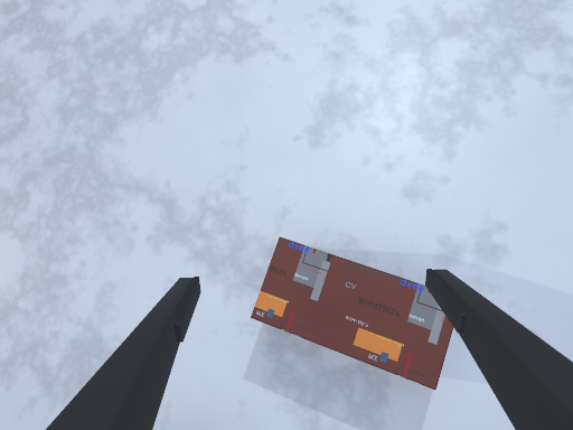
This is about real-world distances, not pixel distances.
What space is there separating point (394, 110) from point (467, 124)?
0.049 meters

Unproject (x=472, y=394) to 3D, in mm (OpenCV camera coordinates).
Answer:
(110, 106, 235)

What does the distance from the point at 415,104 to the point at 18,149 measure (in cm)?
31.6

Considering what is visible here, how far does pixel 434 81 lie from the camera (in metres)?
0.279

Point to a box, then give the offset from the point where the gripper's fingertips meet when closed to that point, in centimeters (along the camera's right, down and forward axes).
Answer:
(355,311), offset (2.6, 2.6, 5.7)

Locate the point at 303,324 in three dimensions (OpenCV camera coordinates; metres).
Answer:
(0.009, 0.059, 0.215)

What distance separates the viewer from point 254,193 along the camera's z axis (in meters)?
0.285

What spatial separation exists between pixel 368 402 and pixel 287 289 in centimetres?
9.2

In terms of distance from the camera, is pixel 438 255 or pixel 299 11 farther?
pixel 299 11

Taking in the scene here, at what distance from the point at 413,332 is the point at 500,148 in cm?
14.1

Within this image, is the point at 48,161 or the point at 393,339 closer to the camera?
the point at 393,339

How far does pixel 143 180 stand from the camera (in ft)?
0.990

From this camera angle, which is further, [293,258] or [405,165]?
[405,165]

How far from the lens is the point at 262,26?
0.312 meters

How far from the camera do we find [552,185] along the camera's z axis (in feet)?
0.826

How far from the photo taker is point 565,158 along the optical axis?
0.832 feet

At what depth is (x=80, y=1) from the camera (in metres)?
0.349

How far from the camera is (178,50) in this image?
1.052ft
